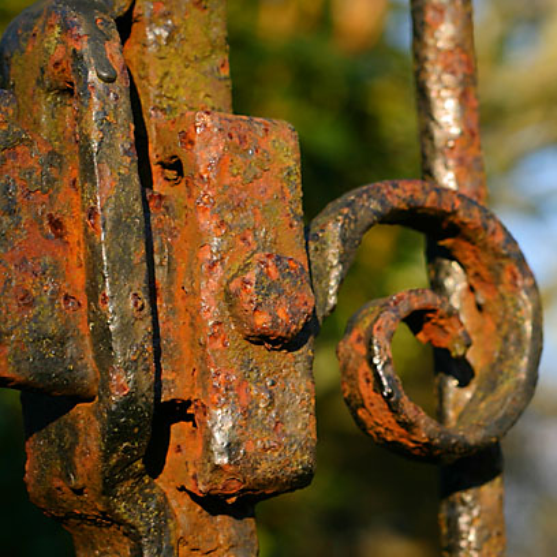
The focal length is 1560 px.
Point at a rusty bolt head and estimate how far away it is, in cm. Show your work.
Pixel: (270, 299)
Edges: (268, 346), (273, 254)
Apparent size = sqrt((273 - 268)**2 + (346 - 254)**2) = 92 px
Real size ~ 2.2 cm
Distance from the camera = focal length * real size / apparent size = 1560 * 2.2 / 92 = 37.3 cm
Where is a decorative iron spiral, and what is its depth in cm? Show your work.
Pixel: (430, 317)
Edges: (387, 180), (477, 451)
Apparent size = sqrt((477 - 387)**2 + (451 - 180)**2) = 286 px
Real size ~ 7.6 cm
Distance from the camera = focal length * real size / apparent size = 1560 * 7.6 / 286 = 41.5 cm
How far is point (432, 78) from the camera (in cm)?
45.8
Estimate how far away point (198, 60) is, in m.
0.399
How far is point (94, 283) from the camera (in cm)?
35.7
